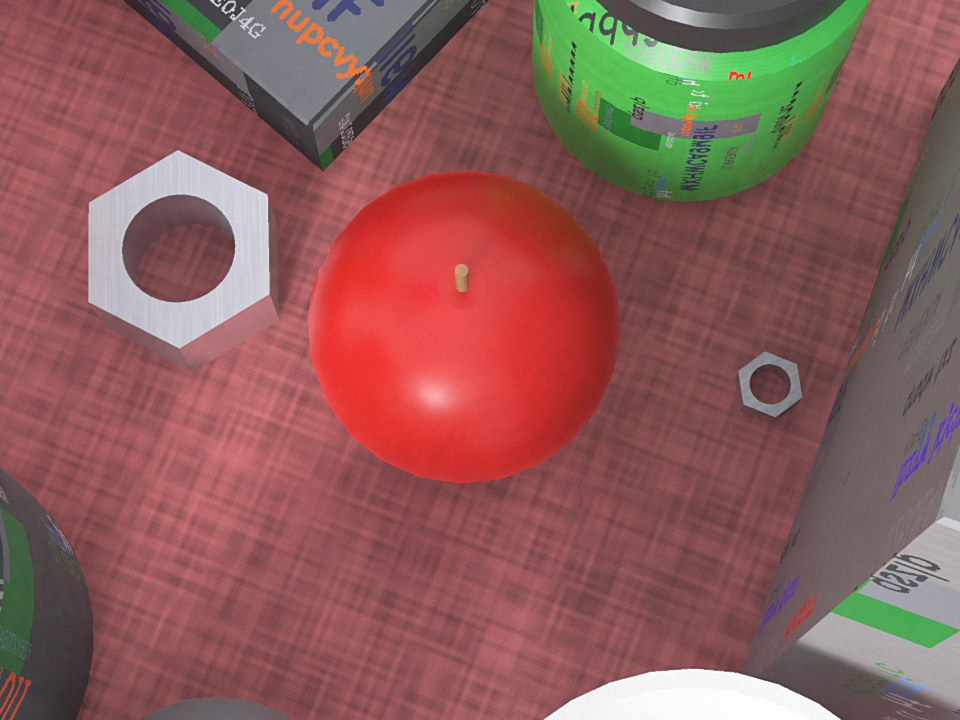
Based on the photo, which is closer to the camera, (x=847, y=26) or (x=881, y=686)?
(x=881, y=686)

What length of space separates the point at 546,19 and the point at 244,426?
0.365 feet

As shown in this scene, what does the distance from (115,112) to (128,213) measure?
0.125ft

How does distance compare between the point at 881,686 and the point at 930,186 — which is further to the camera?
the point at 930,186

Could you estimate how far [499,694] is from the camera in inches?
17.32

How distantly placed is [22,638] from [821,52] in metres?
0.185

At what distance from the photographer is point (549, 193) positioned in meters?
0.468

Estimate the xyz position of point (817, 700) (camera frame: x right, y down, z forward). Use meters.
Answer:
(0.065, 0.066, 0.402)

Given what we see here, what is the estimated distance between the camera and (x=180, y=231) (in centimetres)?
46.6

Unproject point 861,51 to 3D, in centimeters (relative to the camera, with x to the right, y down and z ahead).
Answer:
(8.7, -7.1, 47.6)

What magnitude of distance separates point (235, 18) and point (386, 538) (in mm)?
117

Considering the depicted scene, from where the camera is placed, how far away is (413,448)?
1.348 feet

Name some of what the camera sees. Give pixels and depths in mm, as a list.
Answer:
- nut (161, 211): 454 mm

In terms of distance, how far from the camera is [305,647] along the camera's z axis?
1.452 feet

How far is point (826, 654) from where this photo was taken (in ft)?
1.146

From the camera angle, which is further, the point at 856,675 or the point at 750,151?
the point at 750,151

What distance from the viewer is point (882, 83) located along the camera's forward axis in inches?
18.67

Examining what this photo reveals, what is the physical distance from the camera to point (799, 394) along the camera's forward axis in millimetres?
449
